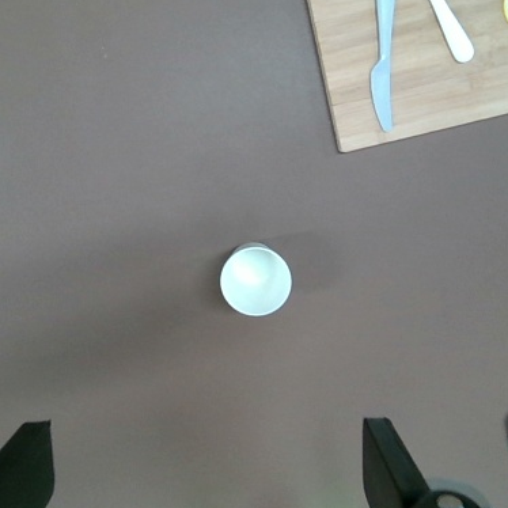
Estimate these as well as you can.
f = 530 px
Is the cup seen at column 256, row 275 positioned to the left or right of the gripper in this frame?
right
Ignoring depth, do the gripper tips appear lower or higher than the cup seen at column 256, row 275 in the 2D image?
lower
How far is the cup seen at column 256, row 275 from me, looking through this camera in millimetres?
575 mm
